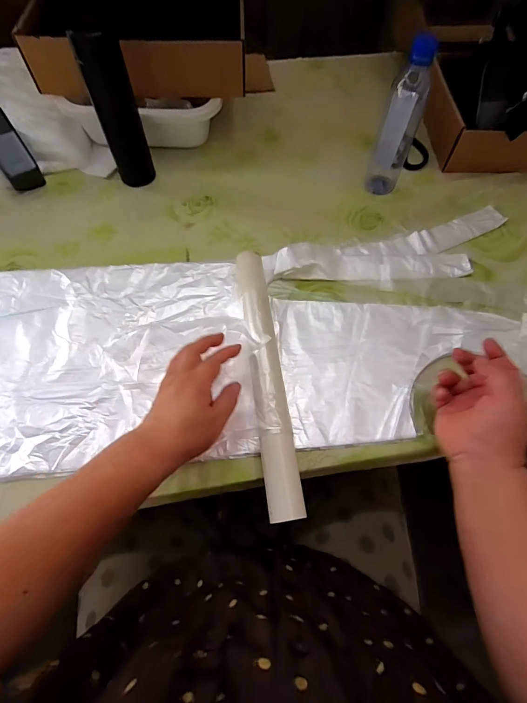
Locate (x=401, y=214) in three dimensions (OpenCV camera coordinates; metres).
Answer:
(0.239, -0.237, 0.598)

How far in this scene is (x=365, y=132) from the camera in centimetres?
66.8

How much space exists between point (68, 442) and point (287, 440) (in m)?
0.27

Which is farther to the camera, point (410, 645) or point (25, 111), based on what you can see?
point (25, 111)

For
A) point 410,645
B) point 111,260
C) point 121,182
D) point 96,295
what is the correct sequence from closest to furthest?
point 410,645 → point 96,295 → point 111,260 → point 121,182

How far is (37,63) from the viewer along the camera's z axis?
1.837 ft

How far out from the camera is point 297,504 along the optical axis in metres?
0.36

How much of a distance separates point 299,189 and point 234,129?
0.22 m

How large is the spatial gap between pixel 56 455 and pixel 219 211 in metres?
0.45

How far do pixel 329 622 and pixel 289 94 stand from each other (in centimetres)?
92.3

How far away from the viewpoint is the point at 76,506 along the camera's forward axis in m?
0.29

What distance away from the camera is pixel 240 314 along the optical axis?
0.47 m

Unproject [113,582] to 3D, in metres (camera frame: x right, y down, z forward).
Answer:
(-0.194, 0.299, 0.448)

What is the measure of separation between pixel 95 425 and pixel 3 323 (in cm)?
21.6

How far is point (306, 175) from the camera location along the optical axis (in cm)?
64.3

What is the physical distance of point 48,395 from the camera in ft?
1.47

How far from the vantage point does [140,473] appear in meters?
0.32

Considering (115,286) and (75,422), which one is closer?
(75,422)

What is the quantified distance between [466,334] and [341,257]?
0.700ft

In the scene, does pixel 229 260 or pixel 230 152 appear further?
pixel 230 152

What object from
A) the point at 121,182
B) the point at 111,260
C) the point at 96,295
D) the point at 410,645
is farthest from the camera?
the point at 121,182

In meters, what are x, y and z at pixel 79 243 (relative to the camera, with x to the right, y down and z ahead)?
(-0.304, -0.179, 0.570)

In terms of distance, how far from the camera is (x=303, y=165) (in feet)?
2.15
